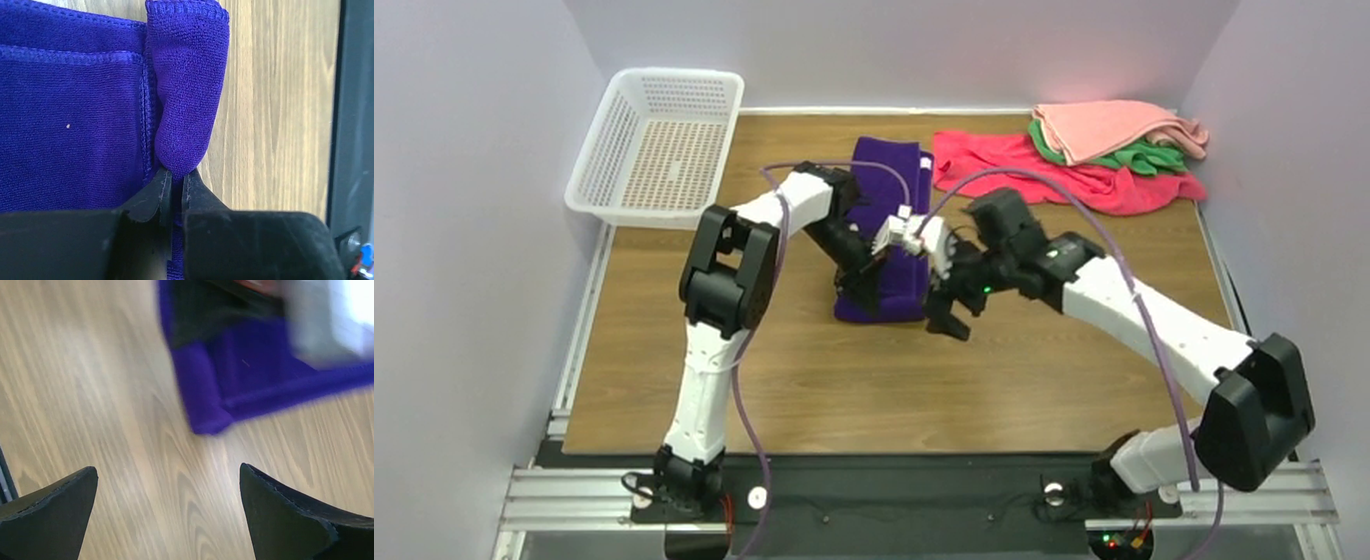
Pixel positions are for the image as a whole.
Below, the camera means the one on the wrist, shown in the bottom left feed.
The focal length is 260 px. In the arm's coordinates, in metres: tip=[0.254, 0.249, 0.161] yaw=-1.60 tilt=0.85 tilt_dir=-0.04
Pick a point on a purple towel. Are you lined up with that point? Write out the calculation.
Purple towel: at (227, 377)
Going straight down, the gripper lands at: (170, 453)
Offset right in the image: about 0.061 m
Offset up in the image: about 0.079 m
Image right, in the arm's axes = (cos(yaw), sin(yaw)) = (cos(-1.60), sin(-1.60)) = (-0.029, -1.000)
Image up, in the arm's axes = (-sin(yaw), cos(yaw)) = (1.000, -0.029)
Move = offset right * image right + offset up * image up = 0.061 * (-0.029, -1.000) + 0.079 * (1.000, -0.029) = (0.077, -0.063) m
Target = tip + move = (0.254, 0.249) + (0.077, -0.063) = (0.331, 0.186) m
Distance to move = sqrt(0.077^2 + (-0.063)^2) = 0.099 m
Lined up (within 0.02 m)? 0.099 >= 0.02, so no
